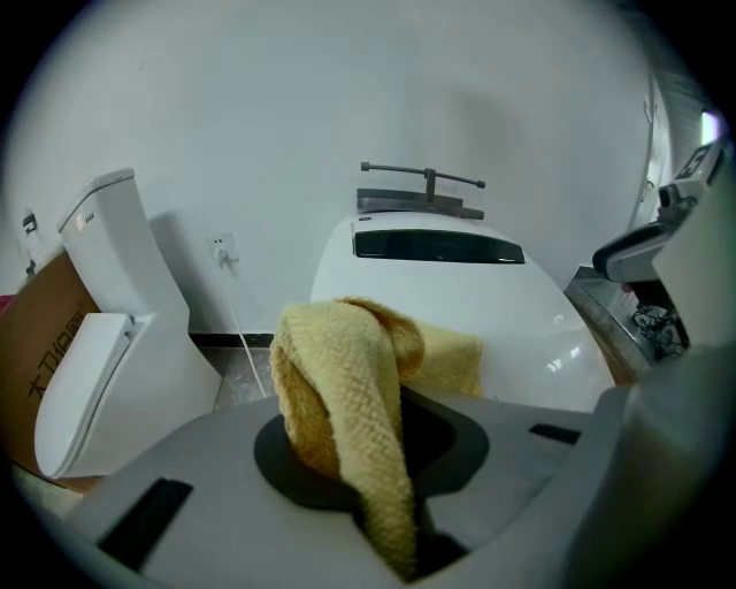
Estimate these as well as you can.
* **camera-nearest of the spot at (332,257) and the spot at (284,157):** spot at (332,257)
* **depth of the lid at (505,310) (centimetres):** 17
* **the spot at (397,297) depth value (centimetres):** 18
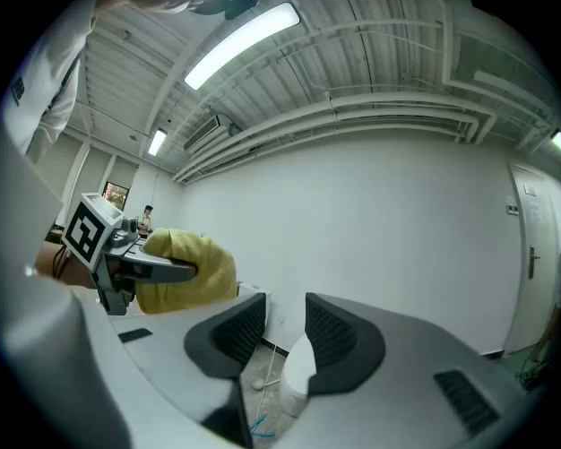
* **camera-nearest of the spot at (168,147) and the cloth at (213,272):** cloth at (213,272)
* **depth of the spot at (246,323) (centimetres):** 8
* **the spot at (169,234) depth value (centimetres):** 17
